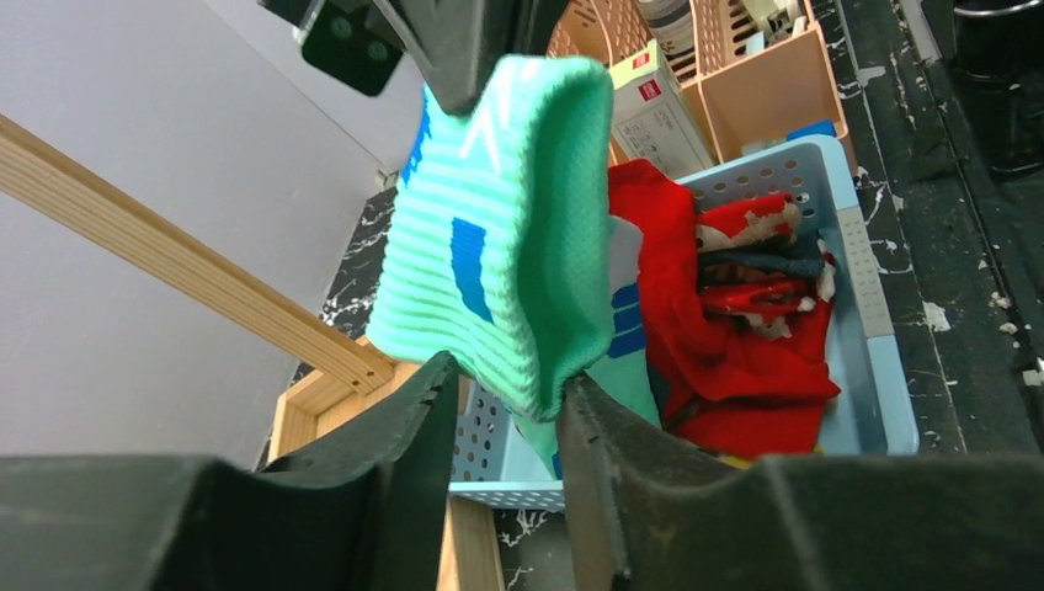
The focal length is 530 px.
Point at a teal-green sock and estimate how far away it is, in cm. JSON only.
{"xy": [494, 277], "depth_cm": 10.6}
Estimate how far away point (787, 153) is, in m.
0.329
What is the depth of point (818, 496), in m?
0.032
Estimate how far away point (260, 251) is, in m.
0.749
